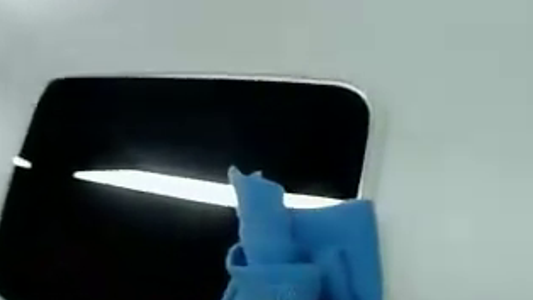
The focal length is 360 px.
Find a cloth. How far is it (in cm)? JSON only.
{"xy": [306, 273], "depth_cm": 10.4}
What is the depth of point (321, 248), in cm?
11.2
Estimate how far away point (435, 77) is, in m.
0.151
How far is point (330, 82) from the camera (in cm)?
15.9
